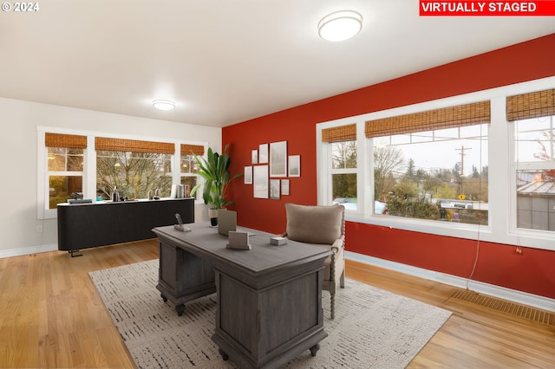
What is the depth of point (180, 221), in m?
2.663
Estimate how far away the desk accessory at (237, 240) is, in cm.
193.7
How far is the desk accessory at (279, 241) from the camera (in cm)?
209.9
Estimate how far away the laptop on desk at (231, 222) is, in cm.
238.5
